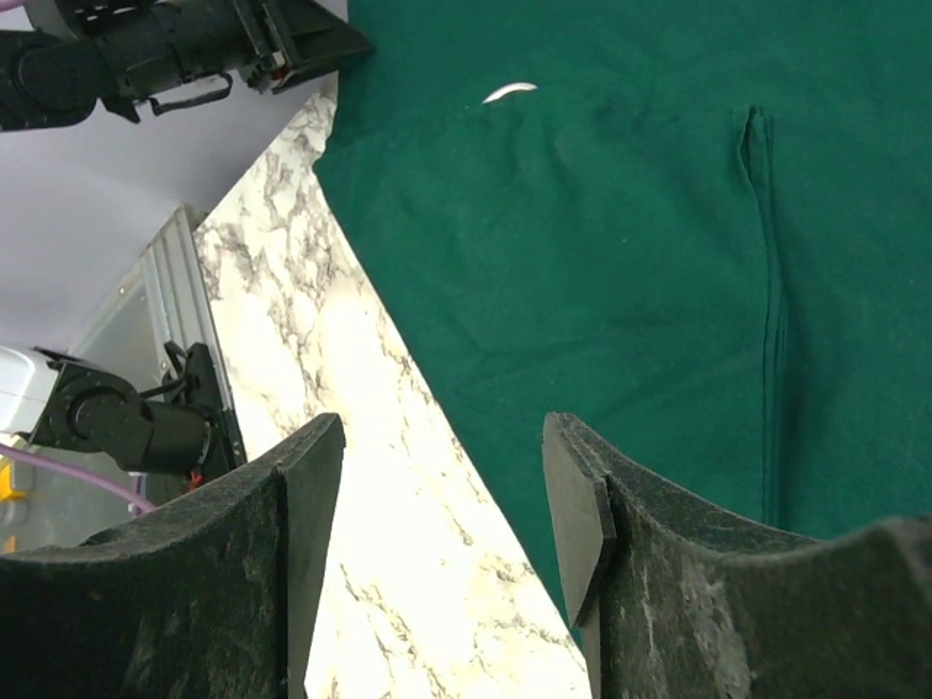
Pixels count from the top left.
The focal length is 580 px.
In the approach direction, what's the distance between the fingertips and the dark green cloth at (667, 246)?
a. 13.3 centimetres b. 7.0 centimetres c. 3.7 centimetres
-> a. 13.3 centimetres
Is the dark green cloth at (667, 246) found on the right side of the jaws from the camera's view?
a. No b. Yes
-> b. Yes
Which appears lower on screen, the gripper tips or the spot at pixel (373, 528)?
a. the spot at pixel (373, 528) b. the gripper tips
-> a. the spot at pixel (373, 528)
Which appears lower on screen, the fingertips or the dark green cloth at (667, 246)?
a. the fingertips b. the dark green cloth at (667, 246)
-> a. the fingertips
